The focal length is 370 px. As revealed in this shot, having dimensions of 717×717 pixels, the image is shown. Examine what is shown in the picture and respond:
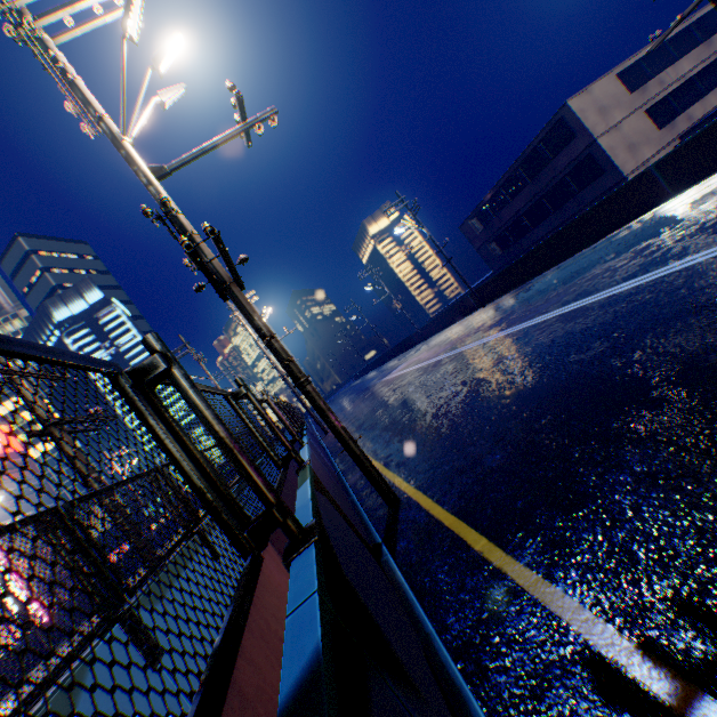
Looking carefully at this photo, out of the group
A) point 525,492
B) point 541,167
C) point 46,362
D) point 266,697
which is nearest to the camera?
point 46,362

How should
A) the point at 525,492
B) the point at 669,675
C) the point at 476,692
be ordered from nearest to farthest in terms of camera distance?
the point at 669,675 → the point at 476,692 → the point at 525,492

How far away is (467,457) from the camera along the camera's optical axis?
5.02 metres

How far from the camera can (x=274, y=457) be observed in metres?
4.11

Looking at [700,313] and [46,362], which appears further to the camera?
[700,313]

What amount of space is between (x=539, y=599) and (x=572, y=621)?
0.27 metres

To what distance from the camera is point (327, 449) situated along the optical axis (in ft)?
48.1

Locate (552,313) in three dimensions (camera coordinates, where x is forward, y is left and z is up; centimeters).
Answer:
(933, -493, 115)

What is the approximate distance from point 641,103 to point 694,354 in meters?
30.2

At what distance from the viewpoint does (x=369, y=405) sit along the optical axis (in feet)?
62.2

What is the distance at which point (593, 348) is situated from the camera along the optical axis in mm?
5425

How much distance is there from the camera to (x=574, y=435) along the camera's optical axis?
12.2 ft

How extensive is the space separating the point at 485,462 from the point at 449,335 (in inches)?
797

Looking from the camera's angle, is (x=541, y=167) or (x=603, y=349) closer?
(x=603, y=349)

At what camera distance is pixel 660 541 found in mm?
2137

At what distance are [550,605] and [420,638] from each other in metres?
0.96

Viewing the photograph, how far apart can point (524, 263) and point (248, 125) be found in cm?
1757

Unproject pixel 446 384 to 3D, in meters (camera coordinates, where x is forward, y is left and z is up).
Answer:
(10.39, -2.51, -0.73)

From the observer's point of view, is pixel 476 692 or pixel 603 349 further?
pixel 603 349

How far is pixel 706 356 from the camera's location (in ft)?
11.2

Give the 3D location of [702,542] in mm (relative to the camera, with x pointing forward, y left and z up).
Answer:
(1974, -1864, -999)

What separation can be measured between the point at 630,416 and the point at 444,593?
2321 mm

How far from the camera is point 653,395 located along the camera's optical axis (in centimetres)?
343
